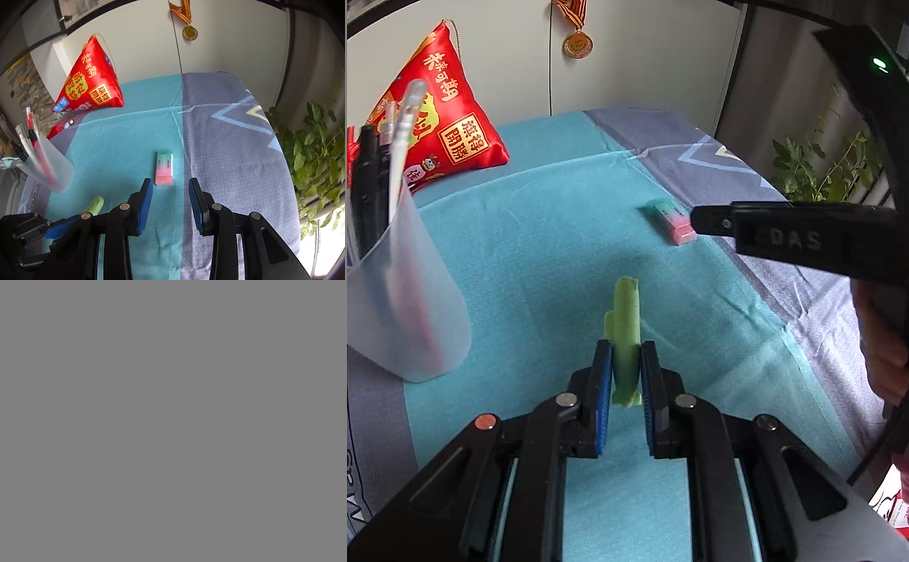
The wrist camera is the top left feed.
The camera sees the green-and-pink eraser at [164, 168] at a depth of 15.7 cm.
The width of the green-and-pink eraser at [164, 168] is 2.0 cm.
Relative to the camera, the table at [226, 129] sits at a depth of 18.9 cm.
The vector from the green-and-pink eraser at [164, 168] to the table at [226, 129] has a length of 11.1 cm.
